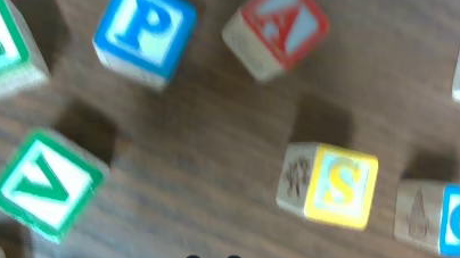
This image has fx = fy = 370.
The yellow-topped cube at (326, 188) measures 4.0 cm across.
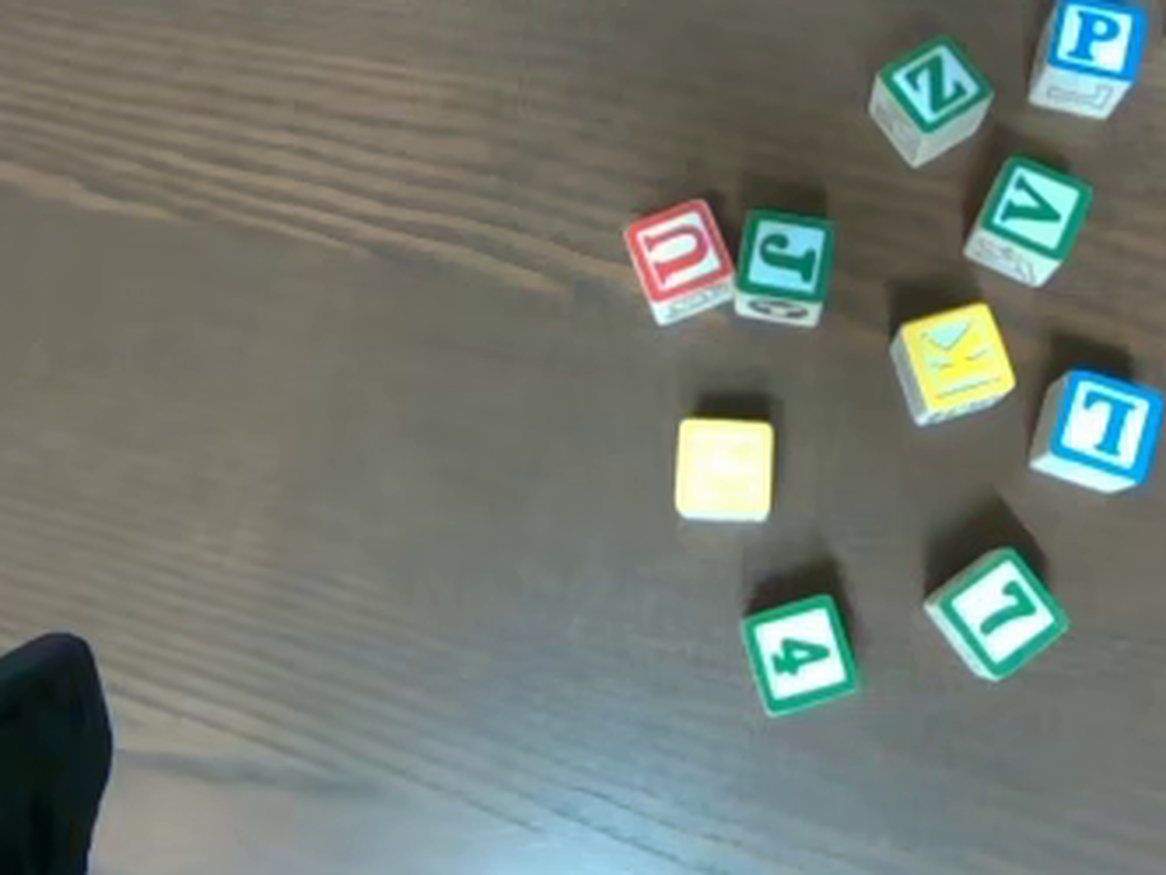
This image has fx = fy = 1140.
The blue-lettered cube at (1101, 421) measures 3.7 cm across.
